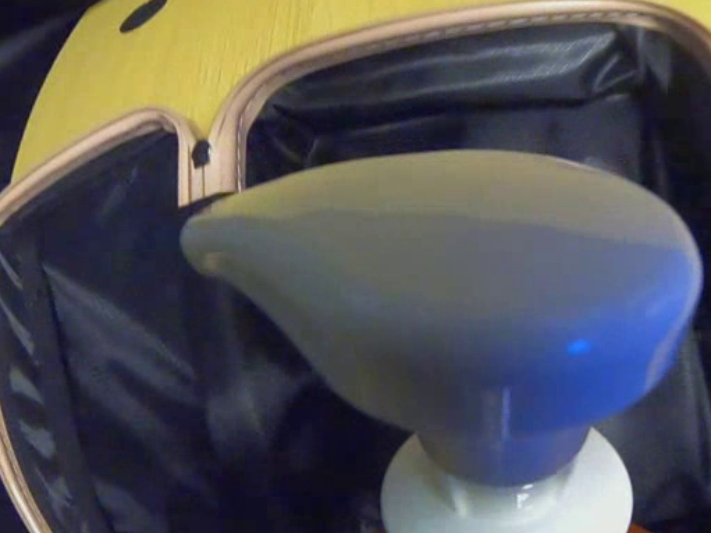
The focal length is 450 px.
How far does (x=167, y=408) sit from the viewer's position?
0.173 metres

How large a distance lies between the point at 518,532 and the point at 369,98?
7.68 inches

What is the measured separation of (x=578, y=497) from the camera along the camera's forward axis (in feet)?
0.229

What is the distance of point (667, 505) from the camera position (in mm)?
145

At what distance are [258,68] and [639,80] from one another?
0.568 ft

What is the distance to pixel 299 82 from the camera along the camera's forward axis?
0.187m

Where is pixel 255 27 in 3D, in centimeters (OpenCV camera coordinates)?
(-9.2, -19.7, 28.3)

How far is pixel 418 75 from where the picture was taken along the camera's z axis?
183 millimetres

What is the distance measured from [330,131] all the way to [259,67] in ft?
0.174

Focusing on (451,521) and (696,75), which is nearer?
(451,521)

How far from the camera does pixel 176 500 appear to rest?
167 millimetres

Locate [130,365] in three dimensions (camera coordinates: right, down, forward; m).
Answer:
(-0.106, 0.044, 0.181)

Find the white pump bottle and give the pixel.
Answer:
[470, 363]

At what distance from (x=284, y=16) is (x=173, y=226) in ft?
0.672

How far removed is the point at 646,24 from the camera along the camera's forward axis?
0.140m

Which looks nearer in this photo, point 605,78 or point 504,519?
point 504,519

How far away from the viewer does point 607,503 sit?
0.068 meters

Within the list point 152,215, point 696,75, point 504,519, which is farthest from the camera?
point 152,215
